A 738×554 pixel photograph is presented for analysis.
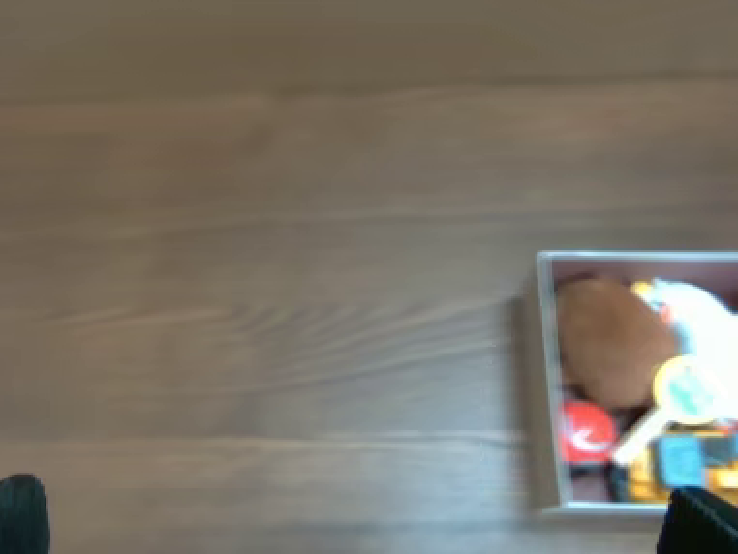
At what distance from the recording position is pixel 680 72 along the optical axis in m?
0.674

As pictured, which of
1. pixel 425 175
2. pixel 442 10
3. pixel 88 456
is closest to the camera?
pixel 88 456

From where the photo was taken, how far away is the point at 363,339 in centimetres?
56.8

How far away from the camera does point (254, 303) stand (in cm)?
58.4

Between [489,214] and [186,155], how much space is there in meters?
0.315

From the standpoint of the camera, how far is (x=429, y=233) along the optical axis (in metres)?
0.610

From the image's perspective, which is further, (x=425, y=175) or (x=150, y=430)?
(x=425, y=175)

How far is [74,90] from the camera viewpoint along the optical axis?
0.669 meters

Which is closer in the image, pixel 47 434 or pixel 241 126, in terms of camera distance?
pixel 47 434

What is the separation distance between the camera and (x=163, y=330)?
22.65 inches

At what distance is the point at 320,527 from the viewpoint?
504 millimetres

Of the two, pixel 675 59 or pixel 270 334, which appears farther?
pixel 675 59

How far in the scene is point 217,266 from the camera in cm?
60.1

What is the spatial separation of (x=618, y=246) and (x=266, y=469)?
1.255 ft

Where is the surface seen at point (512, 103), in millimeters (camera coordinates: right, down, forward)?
(151, -183, 670)

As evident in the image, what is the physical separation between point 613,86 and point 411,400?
0.405 m

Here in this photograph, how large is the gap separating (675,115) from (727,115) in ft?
0.177

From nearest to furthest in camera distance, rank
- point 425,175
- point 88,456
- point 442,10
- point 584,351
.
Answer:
point 584,351
point 88,456
point 442,10
point 425,175

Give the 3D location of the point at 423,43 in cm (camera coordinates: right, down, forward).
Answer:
(5.3, -23.1, 62.6)

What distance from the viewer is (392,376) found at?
554 mm

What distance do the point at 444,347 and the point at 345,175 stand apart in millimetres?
203

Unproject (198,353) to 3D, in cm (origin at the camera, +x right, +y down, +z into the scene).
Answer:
(-15.4, 6.9, 56.6)

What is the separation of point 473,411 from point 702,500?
0.464 meters
